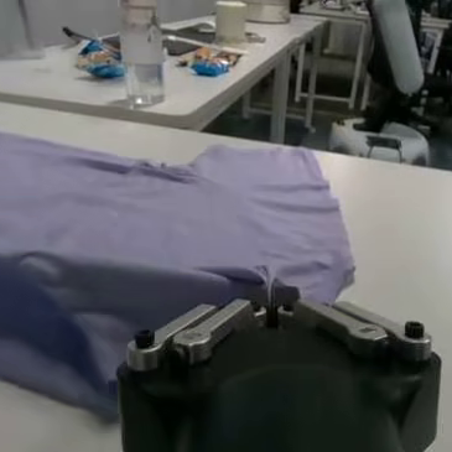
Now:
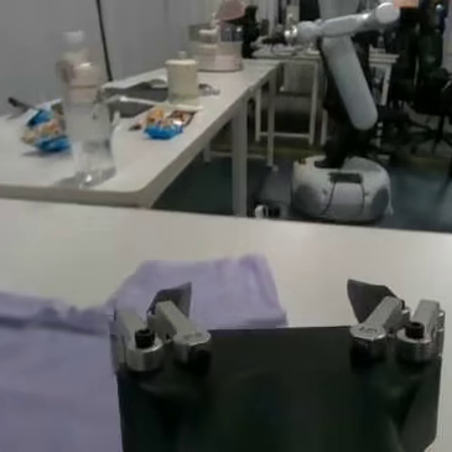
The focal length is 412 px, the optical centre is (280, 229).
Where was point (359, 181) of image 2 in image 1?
[397, 146]
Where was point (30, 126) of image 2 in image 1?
[83, 55]
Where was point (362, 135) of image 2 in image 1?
[405, 100]
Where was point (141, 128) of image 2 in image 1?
[188, 64]
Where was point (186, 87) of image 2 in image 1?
[233, 30]
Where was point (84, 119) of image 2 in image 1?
[140, 40]
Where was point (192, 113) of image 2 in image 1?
[238, 55]
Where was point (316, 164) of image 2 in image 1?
[355, 126]
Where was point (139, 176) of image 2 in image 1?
[187, 103]
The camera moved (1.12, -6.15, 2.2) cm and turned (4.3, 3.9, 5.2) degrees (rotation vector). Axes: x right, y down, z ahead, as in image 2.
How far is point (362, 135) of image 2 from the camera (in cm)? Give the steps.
Match in image 1: (405, 100)
Lens distortion: small
Without the rotation = (405, 100) rotated by (-4.3, -3.9, -5.2) degrees = (362, 126)
Shift in y = 126 - 135 = -9 px, too small to triangulate
Depth ~ 234.6 cm
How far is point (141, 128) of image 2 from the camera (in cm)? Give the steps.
Match in image 1: (188, 64)
Lens distortion: small
Without the rotation = (188, 64) rotated by (-4.3, -3.9, -5.2) degrees = (148, 106)
Shift in y = 106 - 128 = -22 px
Pixels from centre = 106 - 229 = -123 px
Depth = (focal length * move down - pixels from centre * move ahead) / shift = (412 * (-6.15) - (-123) * 2.2) / (-22) = (-2533.8 - (-270.6)) / (-22) = -2263.2 / (-22) = 102.9 cm
